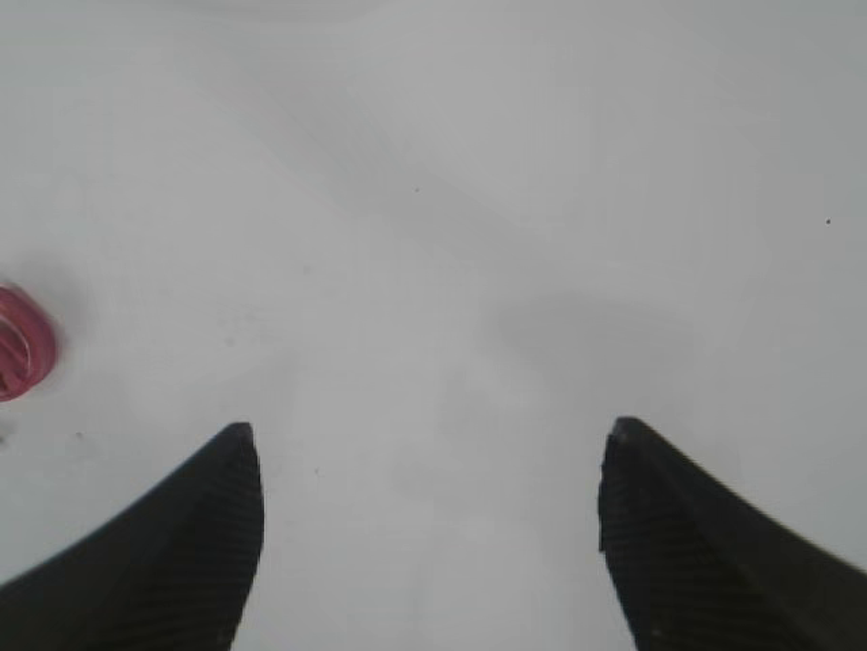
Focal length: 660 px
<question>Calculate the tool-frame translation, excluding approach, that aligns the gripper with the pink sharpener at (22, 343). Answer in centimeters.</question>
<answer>15.3 cm to the left / 4.8 cm down.</answer>
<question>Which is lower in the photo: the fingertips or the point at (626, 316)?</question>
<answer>The fingertips.</answer>
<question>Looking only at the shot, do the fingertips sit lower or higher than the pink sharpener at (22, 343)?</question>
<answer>Lower.</answer>
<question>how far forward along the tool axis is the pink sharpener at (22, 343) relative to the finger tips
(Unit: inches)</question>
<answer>5.1 in.</answer>
